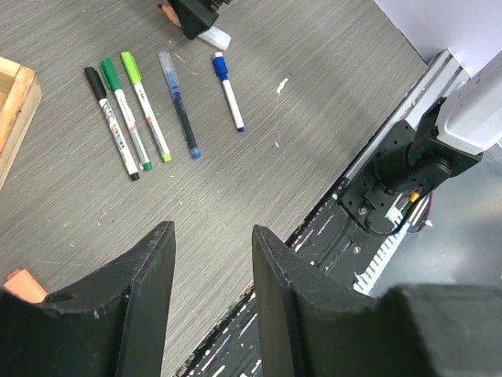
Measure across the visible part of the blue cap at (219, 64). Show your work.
Actual span ≈ 3.5 cm
Edges: (216, 53), (224, 79)
Span in the image = √((224 − 216)² + (79 − 53)²) = 27 px
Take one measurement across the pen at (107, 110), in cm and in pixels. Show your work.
Actual span ≈ 14.0 cm
Edges: (89, 67), (136, 180)
Span in the image = √((136 − 89)² + (180 − 67)²) = 122 px
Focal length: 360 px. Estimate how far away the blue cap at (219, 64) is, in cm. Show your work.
Distance = focal length × actual span / span in the image = 360 × 3.5 / 27 = 46.7 cm
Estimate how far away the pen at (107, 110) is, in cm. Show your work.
Distance = focal length × actual span / span in the image = 360 × 14.0 / 122 = 41.3 cm
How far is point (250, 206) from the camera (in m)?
0.46
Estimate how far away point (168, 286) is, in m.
0.13
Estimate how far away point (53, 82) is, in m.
0.40
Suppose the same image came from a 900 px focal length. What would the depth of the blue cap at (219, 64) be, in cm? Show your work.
Distance = focal length × actual span / span in the image = 900 × 3.5 / 27 = 116.7 cm
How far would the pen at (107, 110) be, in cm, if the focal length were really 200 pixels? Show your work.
Distance = focal length × actual span / span in the image = 200 × 14.0 / 122 = 23.0 cm
